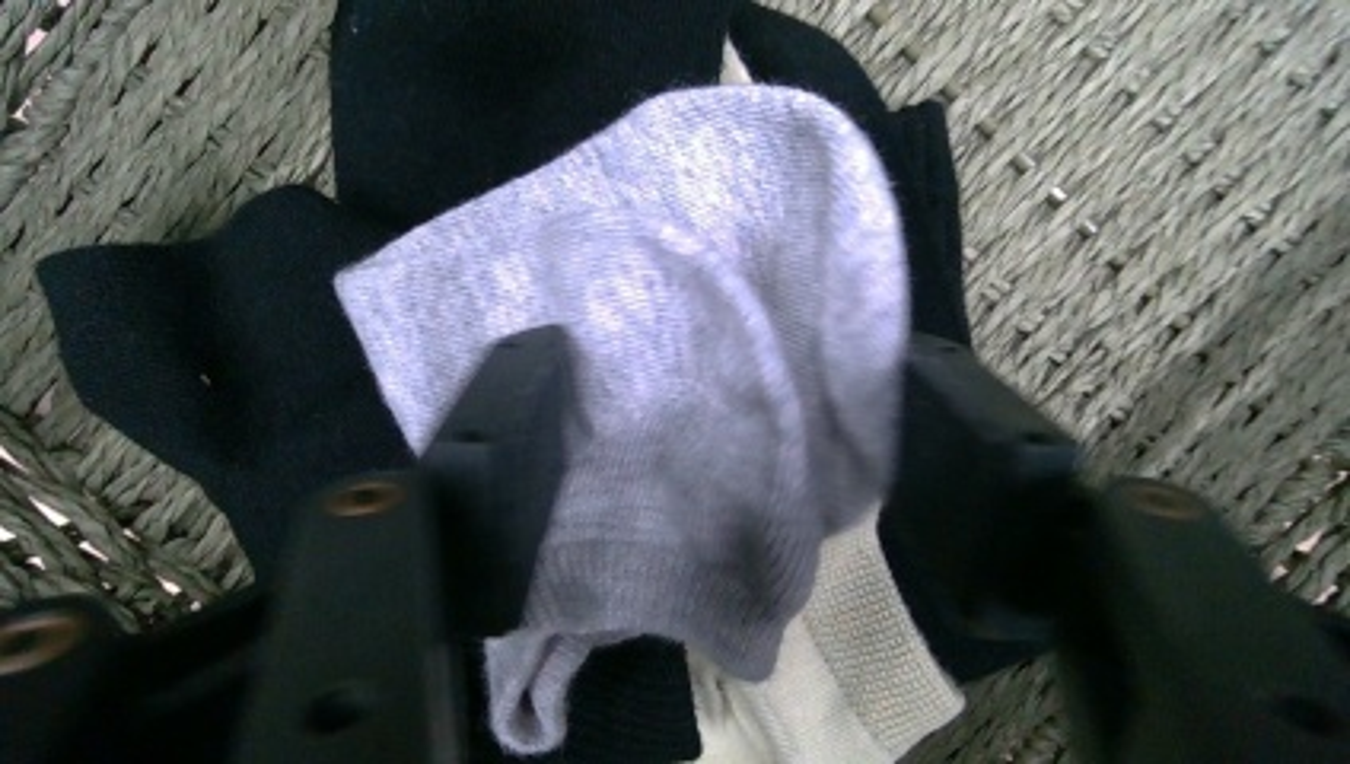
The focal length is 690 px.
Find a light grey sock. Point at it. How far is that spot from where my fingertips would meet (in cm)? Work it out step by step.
Where the fingertips would meet: at (736, 394), depth: about 11.2 cm
Light grey sock: at (695, 243), depth: about 9.2 cm
Ahead = object depth - fingertip depth = 9.2 - 11.2 = -2.0 cm
Right of the fingertips: about -0.7 cm
Down from the fingertips: about -2.0 cm
Distance = sqrt(ahead^2 + right^2 + down^2) = sqrt((-2.0)^2 + (-0.7)^2 + (-2.0)^2) = 2.9 cm
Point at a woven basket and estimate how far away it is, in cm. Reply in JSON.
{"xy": [1151, 116], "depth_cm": 13.9}
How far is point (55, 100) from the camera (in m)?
0.139
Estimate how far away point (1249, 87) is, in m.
0.139
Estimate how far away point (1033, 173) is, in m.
0.142
